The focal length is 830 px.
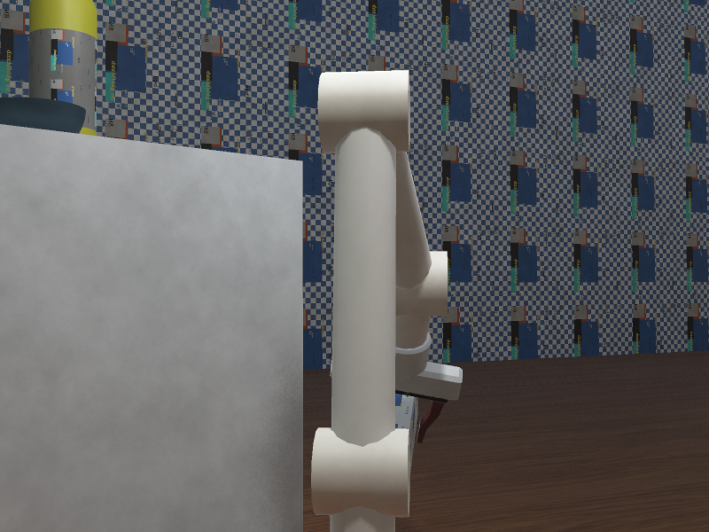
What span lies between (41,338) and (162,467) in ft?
0.60

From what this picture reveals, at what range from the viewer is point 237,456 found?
0.89 metres

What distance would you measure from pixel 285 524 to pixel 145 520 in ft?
0.58

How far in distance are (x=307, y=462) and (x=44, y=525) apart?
94.9 cm

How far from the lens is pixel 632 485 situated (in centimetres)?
147.5

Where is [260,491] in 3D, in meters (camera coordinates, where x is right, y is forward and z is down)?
(-0.104, 0.912, 0.248)

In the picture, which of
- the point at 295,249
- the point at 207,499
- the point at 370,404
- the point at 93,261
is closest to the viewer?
the point at 370,404

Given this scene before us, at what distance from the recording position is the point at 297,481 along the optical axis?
94.6 cm

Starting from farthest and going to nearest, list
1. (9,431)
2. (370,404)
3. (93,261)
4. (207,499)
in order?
(207,499) > (93,261) > (9,431) > (370,404)

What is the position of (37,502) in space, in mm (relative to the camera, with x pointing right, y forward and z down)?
(-287, 750, 214)

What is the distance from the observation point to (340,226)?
2.365ft

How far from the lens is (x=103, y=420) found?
2.601 feet

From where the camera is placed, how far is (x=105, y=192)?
798 mm

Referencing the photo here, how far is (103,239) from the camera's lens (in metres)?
0.80

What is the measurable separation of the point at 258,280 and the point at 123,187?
184 millimetres

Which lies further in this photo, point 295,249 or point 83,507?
point 295,249

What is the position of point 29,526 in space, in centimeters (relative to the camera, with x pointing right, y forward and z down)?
(-29.2, 74.5, 23.4)

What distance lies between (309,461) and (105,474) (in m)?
0.92

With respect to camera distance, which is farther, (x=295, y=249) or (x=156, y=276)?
(x=295, y=249)

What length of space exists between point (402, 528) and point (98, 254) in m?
0.66

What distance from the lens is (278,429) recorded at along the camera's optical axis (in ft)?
3.05

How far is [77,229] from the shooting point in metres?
0.78
